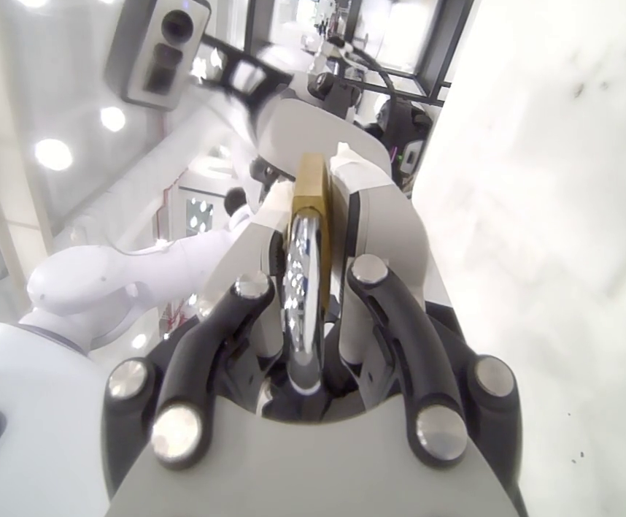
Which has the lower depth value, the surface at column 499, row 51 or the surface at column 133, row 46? That would be the surface at column 133, row 46.
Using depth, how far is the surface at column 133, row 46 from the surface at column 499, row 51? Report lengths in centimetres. Looks like 39.1 cm.
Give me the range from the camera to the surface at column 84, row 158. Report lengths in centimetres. About 395.1 cm from the camera.
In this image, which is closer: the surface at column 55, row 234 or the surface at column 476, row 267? The surface at column 476, row 267 is nearer the lens.
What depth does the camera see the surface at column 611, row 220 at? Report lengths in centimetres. I'd say 20.9 cm.
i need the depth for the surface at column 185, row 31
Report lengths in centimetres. Approximately 17.1 cm.
